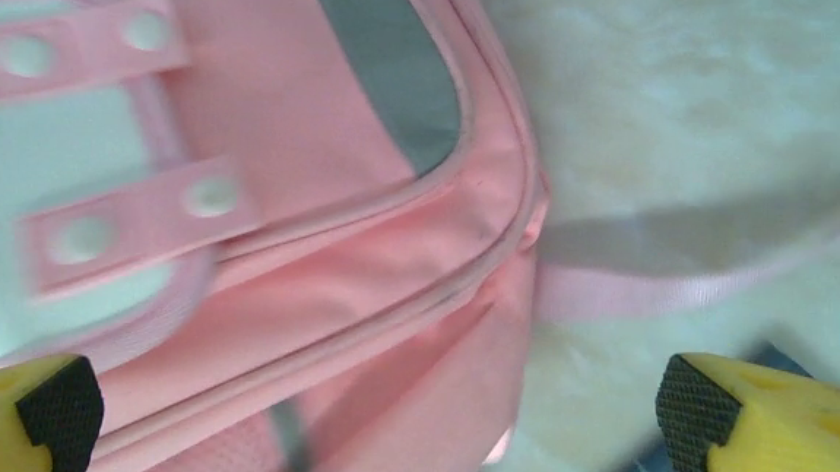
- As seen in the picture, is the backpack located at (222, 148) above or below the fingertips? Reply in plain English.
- In the picture, the backpack located at (222, 148) is above the fingertips.
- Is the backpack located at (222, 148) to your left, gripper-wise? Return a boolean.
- true
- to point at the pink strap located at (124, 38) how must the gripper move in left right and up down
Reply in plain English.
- Approximately 7.4 cm to the left and 3.3 cm up.
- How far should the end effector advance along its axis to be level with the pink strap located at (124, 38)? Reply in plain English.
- 9.9 cm or so.
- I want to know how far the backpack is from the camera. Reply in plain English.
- The camera is 16.8 cm from the backpack.
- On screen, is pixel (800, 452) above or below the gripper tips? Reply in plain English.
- In the shot, pixel (800, 452) is below the gripper tips.
